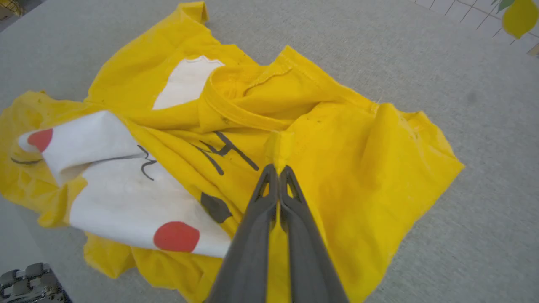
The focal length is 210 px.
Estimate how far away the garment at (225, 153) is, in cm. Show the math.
True size ≈ 17.1 cm
Edges: (159, 286), (270, 64)
Size in the image = √((270 - 159)² + (286 - 64)²) = 248 px
Depth = focal length × true size / size in the image = 210 × 17.1 / 248 = 14.5 cm
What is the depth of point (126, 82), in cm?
18.6
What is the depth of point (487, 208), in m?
0.128
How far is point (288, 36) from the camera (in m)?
0.201
